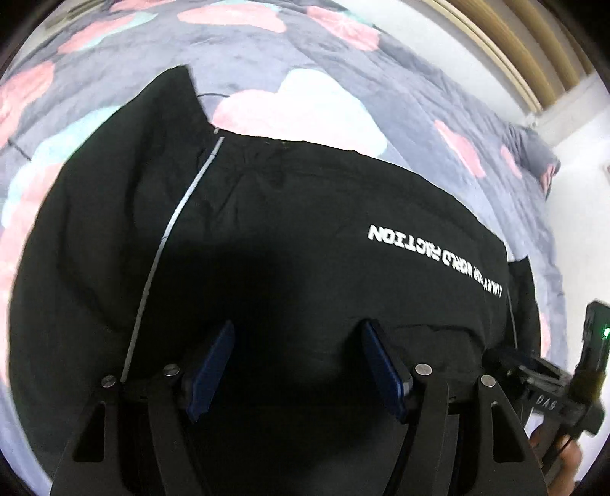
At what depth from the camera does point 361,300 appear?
11.7 centimetres

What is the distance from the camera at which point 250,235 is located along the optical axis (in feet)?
0.373

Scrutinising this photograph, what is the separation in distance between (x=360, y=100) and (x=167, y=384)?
386mm

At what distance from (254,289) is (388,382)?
71 millimetres

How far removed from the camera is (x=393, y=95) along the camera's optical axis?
33.5 centimetres

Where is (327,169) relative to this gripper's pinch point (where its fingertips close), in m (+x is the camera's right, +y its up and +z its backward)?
(0.017, 0.091, -0.007)

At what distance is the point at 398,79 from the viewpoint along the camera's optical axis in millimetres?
387

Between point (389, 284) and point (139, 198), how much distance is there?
141 millimetres

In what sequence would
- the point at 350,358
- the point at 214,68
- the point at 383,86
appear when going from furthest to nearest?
the point at 383,86 → the point at 214,68 → the point at 350,358

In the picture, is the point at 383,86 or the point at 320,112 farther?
the point at 383,86

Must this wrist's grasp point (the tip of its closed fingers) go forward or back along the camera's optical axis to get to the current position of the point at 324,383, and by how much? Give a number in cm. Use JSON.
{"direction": "back", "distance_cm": 2.7}

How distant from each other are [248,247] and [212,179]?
4.7 centimetres

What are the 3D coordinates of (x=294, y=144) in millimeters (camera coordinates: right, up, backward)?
(-4, 75, -140)

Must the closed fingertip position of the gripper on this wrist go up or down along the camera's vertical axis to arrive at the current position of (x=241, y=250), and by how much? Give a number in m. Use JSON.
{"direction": "up", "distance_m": 0.039}

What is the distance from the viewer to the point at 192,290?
10.0 cm

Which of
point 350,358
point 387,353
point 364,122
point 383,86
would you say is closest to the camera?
point 387,353

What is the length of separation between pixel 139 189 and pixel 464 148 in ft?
1.854

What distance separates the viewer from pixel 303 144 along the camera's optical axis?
14.1 cm

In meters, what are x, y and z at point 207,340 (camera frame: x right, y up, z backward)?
(-0.037, -0.032, -0.085)

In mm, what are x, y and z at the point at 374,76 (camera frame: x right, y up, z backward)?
(141, 351, -335)

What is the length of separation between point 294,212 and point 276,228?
14 millimetres

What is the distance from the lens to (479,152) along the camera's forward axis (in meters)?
0.409

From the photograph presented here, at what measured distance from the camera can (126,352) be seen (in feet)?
0.257

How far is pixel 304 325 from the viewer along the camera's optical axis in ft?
0.356

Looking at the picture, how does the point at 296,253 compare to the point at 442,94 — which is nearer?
the point at 296,253

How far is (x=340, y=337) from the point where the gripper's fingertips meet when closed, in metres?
0.028
